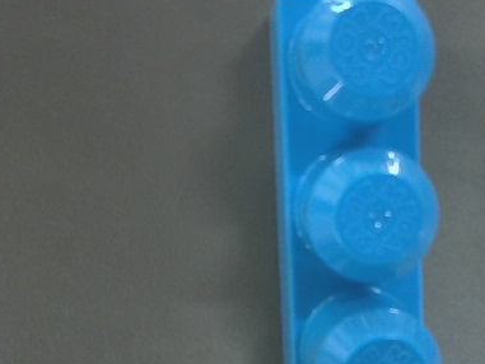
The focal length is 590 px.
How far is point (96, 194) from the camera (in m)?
0.144
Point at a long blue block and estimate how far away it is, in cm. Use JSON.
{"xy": [351, 46], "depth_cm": 11.0}
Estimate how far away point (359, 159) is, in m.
0.115
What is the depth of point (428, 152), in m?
0.158
